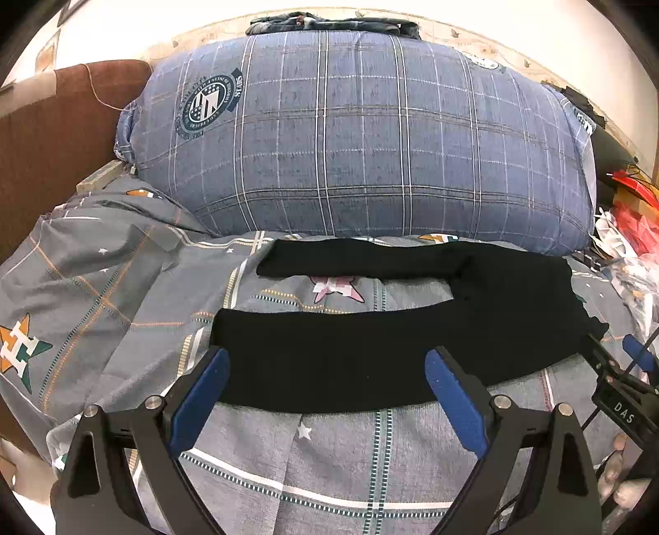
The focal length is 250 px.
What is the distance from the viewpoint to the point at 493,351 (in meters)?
0.230

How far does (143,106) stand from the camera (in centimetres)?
38.0

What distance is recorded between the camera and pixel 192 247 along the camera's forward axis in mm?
432

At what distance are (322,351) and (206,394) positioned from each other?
175mm

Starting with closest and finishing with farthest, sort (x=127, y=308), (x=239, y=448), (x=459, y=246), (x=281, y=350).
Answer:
(x=239, y=448), (x=281, y=350), (x=127, y=308), (x=459, y=246)

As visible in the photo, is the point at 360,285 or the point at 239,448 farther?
the point at 360,285

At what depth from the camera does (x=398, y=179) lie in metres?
0.437

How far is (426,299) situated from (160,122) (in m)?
0.632

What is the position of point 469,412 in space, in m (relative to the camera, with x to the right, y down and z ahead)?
(0.047, 0.045, 0.066)

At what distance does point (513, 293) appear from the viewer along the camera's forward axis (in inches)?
11.46

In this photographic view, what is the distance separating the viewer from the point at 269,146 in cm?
42.0

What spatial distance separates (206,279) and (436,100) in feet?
1.766

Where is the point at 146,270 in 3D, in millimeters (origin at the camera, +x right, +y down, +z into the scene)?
(-303, -10, 343)

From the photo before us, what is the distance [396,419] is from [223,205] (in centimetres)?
46.5

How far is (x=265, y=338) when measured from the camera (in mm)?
256

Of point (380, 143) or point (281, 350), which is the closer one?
point (281, 350)

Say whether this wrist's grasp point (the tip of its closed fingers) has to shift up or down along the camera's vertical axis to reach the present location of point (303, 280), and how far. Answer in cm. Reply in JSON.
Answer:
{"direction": "up", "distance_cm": 2.9}

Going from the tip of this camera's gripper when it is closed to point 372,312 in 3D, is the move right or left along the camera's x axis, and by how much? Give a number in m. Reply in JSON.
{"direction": "right", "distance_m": 0.051}

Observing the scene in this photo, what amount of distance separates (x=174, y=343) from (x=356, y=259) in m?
0.272

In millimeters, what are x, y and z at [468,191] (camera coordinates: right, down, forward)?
(283, -172, 436)

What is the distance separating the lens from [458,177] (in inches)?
16.86

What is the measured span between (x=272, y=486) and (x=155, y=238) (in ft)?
1.349

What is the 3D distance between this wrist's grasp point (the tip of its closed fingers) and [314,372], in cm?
11.7

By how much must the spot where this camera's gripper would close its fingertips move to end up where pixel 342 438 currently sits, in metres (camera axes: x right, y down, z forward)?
(0.013, 0.107, 0.059)

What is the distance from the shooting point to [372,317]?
0.278 meters

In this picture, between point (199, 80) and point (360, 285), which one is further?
point (199, 80)

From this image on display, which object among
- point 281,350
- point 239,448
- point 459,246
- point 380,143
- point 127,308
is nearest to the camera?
point 239,448
